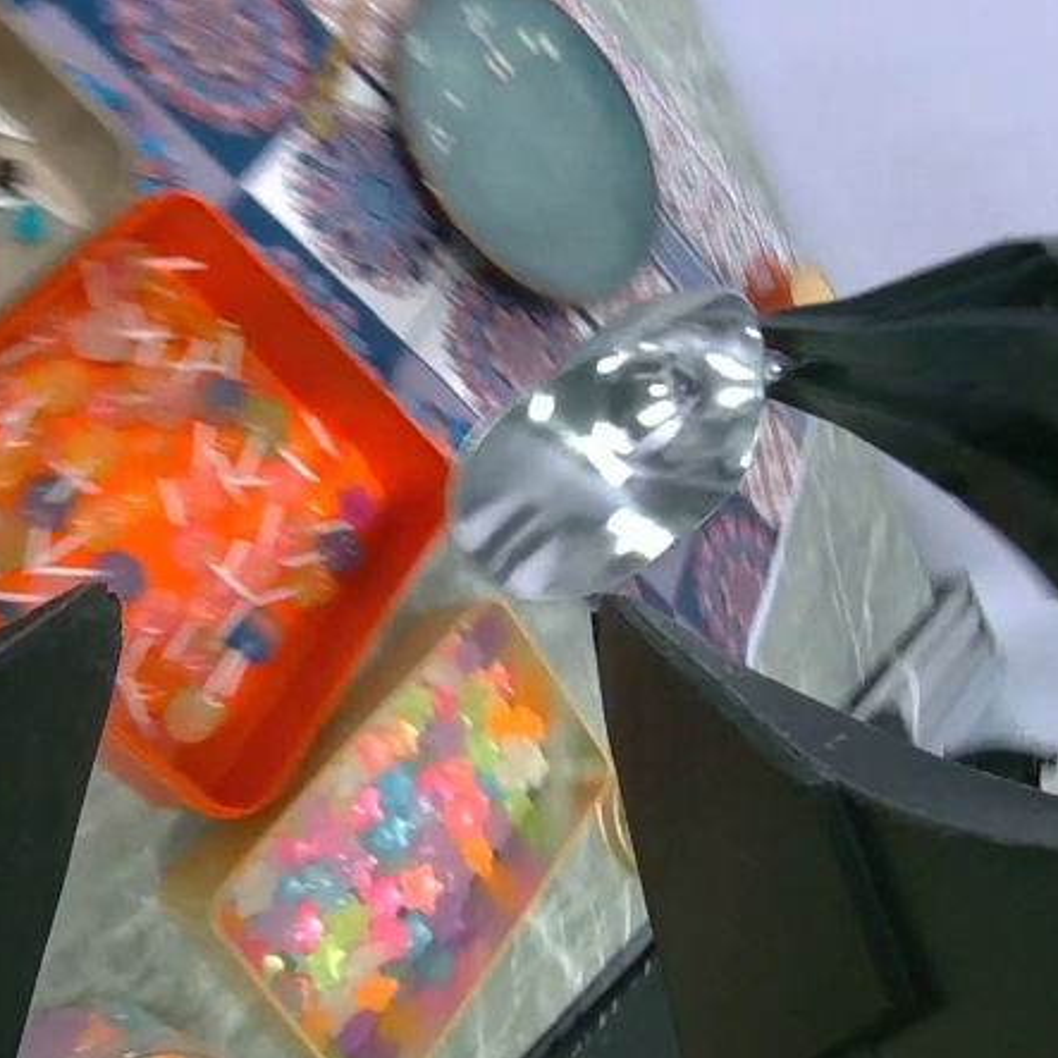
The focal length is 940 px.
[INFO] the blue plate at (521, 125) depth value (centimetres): 57.3
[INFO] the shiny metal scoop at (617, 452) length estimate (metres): 0.094
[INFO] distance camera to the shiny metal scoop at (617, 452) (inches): 9.0
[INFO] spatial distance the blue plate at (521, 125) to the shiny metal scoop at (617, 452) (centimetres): 40.8
